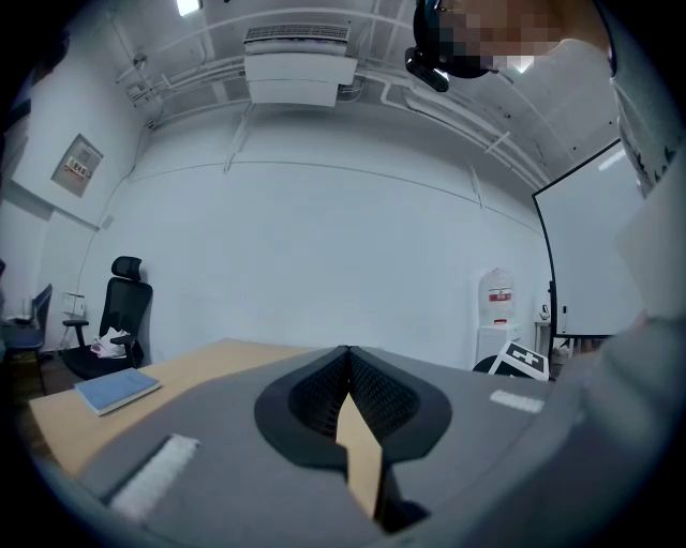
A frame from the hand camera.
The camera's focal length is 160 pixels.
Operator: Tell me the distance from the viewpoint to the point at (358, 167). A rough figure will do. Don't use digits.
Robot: forty-seven inches
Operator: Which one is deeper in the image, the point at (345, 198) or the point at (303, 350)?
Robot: the point at (345, 198)
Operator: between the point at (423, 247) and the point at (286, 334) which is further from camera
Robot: the point at (423, 247)
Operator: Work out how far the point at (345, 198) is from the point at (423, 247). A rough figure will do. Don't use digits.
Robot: twenty-eight inches
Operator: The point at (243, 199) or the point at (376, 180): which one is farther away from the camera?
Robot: the point at (376, 180)
